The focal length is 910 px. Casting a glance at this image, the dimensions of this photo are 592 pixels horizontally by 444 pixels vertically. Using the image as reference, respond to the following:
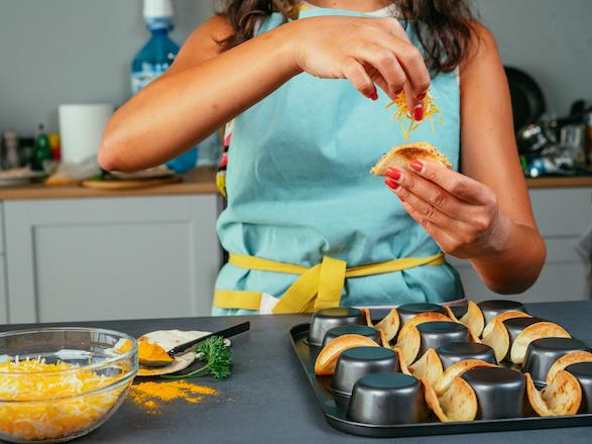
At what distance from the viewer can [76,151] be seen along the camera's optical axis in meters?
3.01

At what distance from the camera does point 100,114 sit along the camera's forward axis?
9.88ft

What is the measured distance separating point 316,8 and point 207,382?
0.80 metres

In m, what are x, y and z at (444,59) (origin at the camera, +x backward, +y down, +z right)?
(-1.53, -0.28, 0.25)

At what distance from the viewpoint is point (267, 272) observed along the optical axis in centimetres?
142

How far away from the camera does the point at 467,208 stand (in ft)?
3.51

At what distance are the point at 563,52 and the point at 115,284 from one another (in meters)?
1.81

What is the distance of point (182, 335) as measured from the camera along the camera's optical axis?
41.7 inches

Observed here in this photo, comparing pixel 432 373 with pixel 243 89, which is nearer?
pixel 432 373

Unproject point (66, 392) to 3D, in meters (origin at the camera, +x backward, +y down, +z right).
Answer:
(-0.78, 0.15, -0.20)

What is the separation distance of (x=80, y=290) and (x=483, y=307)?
6.19 ft

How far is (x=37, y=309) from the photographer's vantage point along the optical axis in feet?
9.02

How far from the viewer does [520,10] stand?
326 centimetres

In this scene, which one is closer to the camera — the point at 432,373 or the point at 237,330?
the point at 432,373

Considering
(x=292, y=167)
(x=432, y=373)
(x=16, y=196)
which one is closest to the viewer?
(x=432, y=373)

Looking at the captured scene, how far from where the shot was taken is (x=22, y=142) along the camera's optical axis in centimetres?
314

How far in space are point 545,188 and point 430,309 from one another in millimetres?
1857

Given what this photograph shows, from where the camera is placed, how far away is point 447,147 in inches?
58.4

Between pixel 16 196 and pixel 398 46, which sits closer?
pixel 398 46

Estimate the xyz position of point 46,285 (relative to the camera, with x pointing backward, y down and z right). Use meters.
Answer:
(-2.74, 0.19, -0.75)

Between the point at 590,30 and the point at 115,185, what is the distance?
1825 millimetres

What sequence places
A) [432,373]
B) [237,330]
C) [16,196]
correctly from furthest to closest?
[16,196] → [237,330] → [432,373]

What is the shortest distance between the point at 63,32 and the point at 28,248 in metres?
0.87
